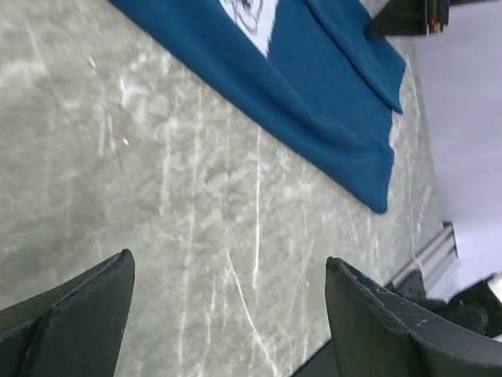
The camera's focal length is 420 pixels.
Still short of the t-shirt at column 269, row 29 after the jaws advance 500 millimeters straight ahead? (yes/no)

No.

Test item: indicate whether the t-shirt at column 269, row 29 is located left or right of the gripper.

right

